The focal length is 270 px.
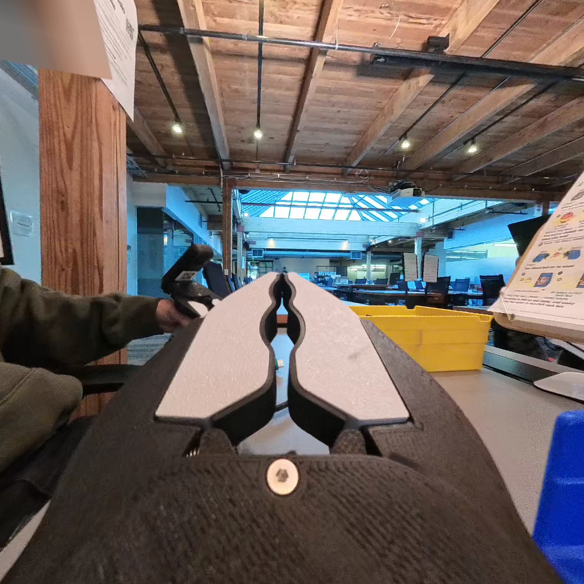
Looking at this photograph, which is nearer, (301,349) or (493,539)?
(493,539)

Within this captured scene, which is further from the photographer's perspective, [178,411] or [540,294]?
[540,294]

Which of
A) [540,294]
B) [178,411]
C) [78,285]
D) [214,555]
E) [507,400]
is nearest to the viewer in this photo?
[214,555]

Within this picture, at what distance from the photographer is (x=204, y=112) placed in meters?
4.027

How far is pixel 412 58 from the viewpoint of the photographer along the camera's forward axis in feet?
8.537

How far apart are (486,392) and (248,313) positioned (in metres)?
0.447

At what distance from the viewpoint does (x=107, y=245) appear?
2.718 feet

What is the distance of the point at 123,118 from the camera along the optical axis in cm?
92.3

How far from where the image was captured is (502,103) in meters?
3.461

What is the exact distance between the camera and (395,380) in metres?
0.075

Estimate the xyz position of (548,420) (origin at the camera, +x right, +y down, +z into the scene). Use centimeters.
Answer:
(29.6, 15.0, 32.1)

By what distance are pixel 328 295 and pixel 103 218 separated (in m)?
0.950

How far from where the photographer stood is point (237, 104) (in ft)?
12.643

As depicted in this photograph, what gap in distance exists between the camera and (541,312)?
41.7 centimetres

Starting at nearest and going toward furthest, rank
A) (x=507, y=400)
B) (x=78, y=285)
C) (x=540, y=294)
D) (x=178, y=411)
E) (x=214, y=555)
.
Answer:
1. (x=214, y=555)
2. (x=178, y=411)
3. (x=507, y=400)
4. (x=540, y=294)
5. (x=78, y=285)

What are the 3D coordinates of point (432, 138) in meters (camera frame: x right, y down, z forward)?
(2.445, -2.715, 4.787)

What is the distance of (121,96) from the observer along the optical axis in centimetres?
90.2

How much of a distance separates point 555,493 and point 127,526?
152 mm

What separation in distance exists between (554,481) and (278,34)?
386.4 centimetres

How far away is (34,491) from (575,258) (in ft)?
2.329

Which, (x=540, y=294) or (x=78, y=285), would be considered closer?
(x=540, y=294)

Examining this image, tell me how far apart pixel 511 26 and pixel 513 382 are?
4.026 metres

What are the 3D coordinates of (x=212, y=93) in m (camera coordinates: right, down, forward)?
(-1.002, -2.445, 3.238)
